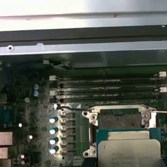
By what amount is pixel (52, 161) deeper than pixel (138, 28)? Report lengths in cm.
15.6

Report the depth value at the green circuit board seen at (26, 129). Report lengths in cm.
32.9

How much farther away does pixel (163, 131) sit than pixel (118, 137)? Report lengths in cm.
14.3

Can you tell me whether pixel (102, 58) or pixel (45, 101) is closer to the camera?
pixel (102, 58)

